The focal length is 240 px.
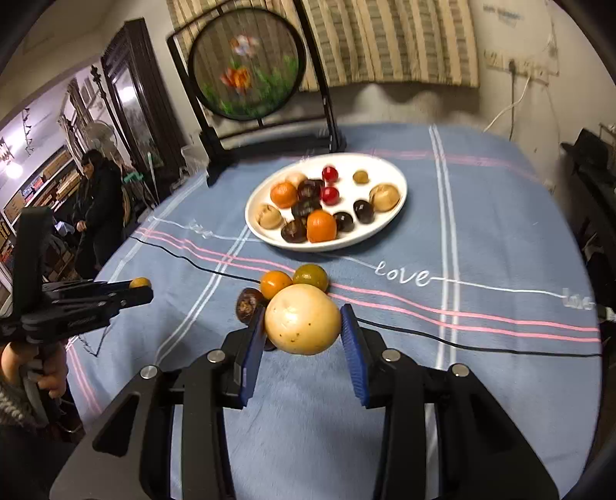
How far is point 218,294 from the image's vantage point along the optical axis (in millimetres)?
311

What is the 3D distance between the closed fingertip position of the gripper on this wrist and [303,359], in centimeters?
11.5

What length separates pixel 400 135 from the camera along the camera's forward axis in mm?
483

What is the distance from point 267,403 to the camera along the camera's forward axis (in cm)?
19.0

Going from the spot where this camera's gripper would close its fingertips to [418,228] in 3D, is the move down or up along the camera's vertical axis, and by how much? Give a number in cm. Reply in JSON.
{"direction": "up", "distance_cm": 6.7}

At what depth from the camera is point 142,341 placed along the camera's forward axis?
0.896ft

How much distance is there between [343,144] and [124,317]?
0.586 metres

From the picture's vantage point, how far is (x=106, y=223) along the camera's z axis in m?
1.358

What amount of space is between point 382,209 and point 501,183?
0.235 m

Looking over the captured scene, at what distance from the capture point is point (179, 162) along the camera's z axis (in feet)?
4.754

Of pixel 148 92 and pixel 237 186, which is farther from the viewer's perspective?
pixel 148 92

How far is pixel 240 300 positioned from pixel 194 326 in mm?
86

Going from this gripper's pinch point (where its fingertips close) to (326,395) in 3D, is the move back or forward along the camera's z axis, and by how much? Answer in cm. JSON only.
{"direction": "forward", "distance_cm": 5.5}

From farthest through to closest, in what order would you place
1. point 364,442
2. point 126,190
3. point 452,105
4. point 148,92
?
point 126,190
point 148,92
point 452,105
point 364,442

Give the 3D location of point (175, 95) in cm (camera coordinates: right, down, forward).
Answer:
(-90.8, -109.1, 121.0)

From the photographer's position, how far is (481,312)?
185 mm

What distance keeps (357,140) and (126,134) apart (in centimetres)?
194.5

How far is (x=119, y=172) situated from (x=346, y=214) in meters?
2.021

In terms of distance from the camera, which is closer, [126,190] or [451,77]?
[451,77]

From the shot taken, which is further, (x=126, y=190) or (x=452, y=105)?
(x=126, y=190)

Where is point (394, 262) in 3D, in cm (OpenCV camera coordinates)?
(10.8, 1.3, 27.0)

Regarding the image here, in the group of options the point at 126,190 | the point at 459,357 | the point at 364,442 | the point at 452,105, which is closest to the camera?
the point at 364,442

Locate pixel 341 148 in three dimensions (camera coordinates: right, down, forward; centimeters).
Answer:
(8.1, -23.1, 49.3)

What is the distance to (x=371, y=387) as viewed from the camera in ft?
0.214

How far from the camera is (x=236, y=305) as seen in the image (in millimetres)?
268

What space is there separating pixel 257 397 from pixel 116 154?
2434 millimetres

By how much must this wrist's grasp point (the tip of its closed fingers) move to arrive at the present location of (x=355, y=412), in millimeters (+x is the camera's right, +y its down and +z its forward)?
(43, 102, 37)
